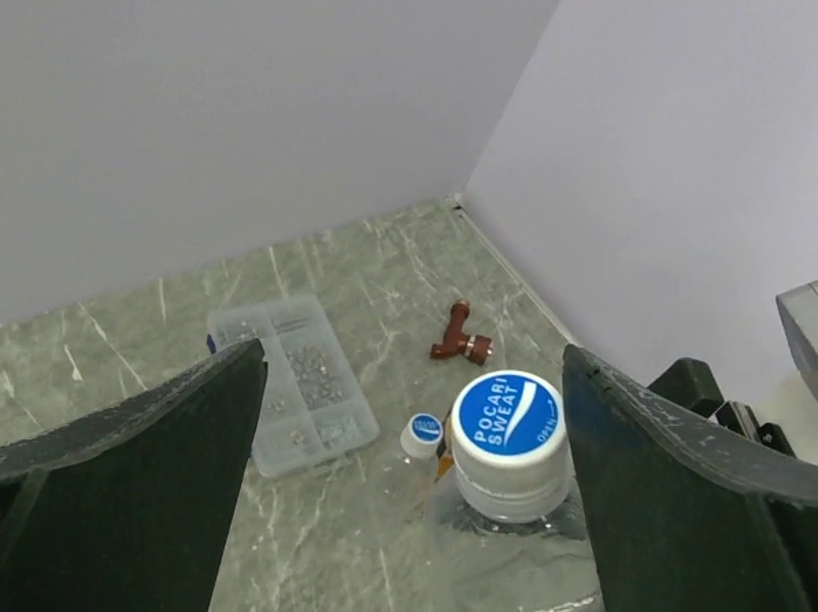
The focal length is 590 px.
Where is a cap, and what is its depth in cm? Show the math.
Location: (509, 427)
Opposite edges: (504, 371), (516, 521)
Size in the image = √((516 - 504)² + (521 - 371)²) = 150 px
Real size ≈ 3.9 cm
Depth = focal length · real size / size in the image = 590 · 3.9 / 150 = 15.3 cm
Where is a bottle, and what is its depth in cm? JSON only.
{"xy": [504, 510], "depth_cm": 15.1}
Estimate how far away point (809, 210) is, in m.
0.658
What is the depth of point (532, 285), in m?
0.995
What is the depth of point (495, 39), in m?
0.782
